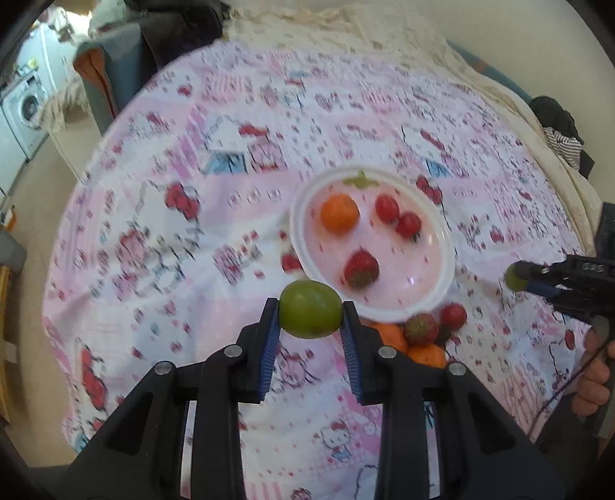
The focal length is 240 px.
If this photo were flipped vertically, top to bottom, would the larger green fruit at pixel (309, 308) be on the right or left side of the oranges?
Answer:
Left
Is the list [the oranges, the larger green fruit at pixel (309, 308)] already sorted by image x from smallest to largest, with x growing rightward?
Answer:
No
Advising a photographer using on-camera flash on two matching objects: which risks being underexposed, the oranges or the larger green fruit at pixel (309, 308)?
Answer:
The oranges
Measuring sideways from the plate at pixel (448, 246), which edge of the frame, left or right, could a ruler reach in the shortest distance?
Answer:
Right
A robot ignoring depth compares the image sizes of the larger green fruit at pixel (309, 308) and the oranges. Would it overestimate or underestimate the true size of the larger green fruit at pixel (309, 308) relative to the oranges?
Answer:
Overestimate
